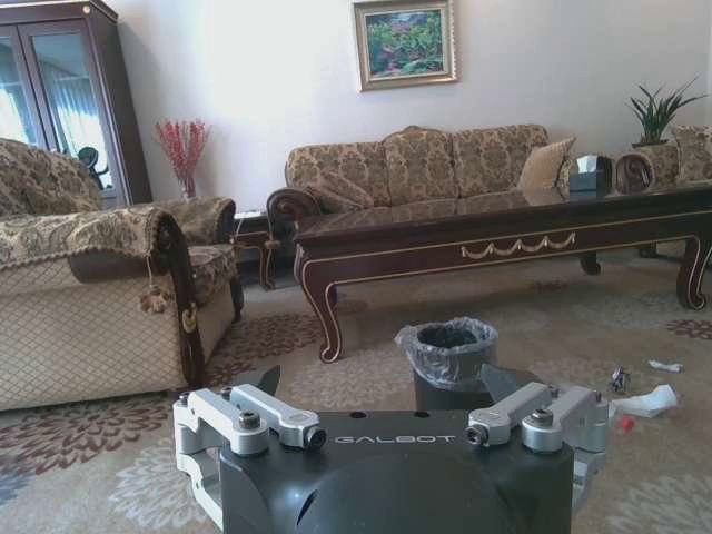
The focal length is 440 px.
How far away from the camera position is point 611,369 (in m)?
1.397

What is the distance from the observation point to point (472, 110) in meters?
3.616

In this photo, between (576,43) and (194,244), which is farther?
(576,43)

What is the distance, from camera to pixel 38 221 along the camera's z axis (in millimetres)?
1283

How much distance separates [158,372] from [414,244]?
995mm

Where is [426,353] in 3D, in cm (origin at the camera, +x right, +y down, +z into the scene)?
(16.6, 19.4, 106.1)

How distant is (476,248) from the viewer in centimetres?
165.8

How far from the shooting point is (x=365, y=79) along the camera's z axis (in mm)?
3498

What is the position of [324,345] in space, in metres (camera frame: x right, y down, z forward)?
(-0.132, 0.285, 1.727)

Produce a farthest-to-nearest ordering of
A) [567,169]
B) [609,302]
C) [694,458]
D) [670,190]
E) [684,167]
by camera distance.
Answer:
[567,169], [684,167], [609,302], [670,190], [694,458]

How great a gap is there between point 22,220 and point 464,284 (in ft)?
6.897

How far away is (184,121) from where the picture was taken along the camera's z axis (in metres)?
3.444

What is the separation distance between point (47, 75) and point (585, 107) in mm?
4112

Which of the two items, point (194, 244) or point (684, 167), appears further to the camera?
point (684, 167)

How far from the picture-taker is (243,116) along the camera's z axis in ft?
11.447

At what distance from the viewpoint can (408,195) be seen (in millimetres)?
3346

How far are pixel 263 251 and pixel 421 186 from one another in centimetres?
131.6

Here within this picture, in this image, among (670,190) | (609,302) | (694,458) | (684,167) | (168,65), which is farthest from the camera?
(168,65)

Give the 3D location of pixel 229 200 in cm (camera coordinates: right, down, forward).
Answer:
(-66.3, -37.2, 226.5)

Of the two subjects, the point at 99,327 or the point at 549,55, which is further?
the point at 549,55

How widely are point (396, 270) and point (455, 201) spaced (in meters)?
0.747

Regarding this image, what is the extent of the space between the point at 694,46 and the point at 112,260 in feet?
15.231

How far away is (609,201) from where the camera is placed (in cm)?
163.3
